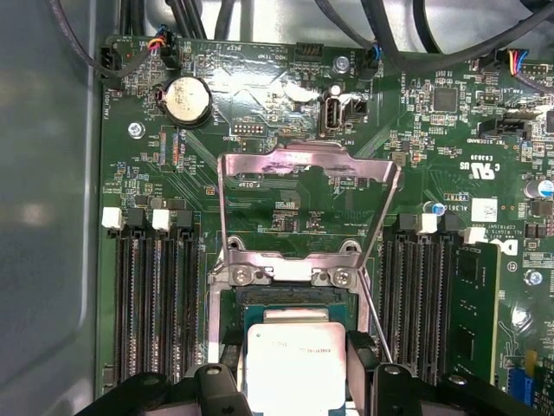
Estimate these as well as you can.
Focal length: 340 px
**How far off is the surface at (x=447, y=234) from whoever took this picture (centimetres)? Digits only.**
15.6

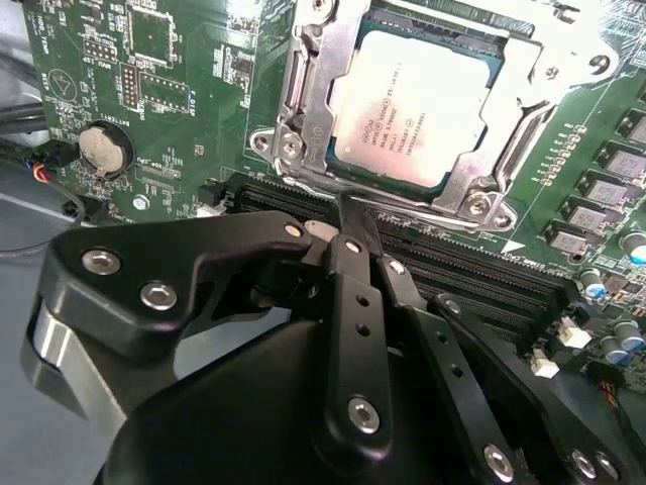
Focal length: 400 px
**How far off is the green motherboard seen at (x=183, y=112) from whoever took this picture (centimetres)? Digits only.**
15.5

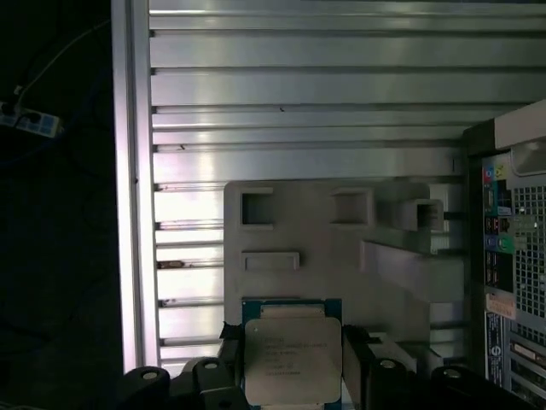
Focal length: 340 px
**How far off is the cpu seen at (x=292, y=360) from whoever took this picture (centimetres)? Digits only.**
14.7

